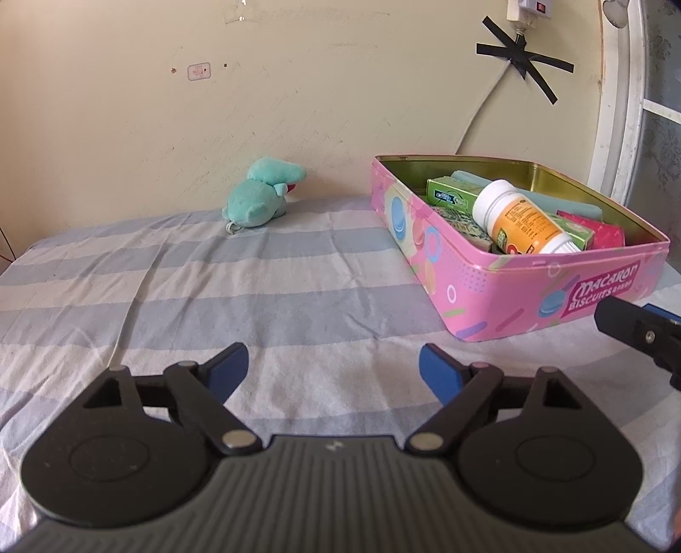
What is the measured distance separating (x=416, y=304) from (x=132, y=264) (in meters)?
0.319

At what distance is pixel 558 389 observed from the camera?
74mm

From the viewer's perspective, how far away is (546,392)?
7.4 cm

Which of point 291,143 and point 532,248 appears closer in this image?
point 532,248

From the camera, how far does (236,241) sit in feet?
1.180

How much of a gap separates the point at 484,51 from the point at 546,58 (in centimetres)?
14.6

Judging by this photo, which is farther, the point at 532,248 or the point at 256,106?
the point at 256,106

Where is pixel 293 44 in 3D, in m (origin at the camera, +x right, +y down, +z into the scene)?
(-0.053, -0.314, 0.350)

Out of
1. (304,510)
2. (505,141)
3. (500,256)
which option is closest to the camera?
(304,510)

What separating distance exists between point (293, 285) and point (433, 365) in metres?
0.178

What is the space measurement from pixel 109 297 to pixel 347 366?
25.3cm

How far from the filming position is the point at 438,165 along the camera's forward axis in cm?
44.4

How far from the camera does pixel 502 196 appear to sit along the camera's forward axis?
236mm

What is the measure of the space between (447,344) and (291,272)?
0.157 metres

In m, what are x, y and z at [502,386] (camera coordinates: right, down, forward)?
(0.053, 0.035, 0.085)

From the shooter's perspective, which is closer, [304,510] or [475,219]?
[304,510]

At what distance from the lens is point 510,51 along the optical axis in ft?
1.185

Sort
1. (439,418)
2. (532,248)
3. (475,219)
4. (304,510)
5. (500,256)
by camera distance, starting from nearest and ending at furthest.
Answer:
(304,510) < (439,418) < (500,256) < (532,248) < (475,219)

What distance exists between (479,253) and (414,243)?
10.4cm

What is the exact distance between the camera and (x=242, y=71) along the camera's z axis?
0.364 m

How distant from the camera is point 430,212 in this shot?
24.0 centimetres

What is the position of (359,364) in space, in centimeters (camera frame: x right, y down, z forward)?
(1.9, 6.0, 20.4)

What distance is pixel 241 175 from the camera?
17.78 inches
